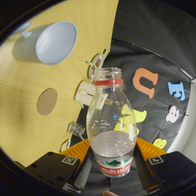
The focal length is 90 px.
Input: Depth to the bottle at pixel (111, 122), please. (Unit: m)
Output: Maybe 0.085 metres.
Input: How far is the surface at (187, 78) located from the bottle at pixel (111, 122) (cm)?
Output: Close to 167.5 centimetres.
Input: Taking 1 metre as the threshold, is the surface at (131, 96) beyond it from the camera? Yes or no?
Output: no
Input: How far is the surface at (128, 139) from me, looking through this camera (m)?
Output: Somewhere near 0.083 metres.
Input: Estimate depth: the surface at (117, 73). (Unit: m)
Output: Approximately 0.090 metres.
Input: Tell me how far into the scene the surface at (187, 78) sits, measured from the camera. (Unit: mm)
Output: Estimated at 864 millimetres.
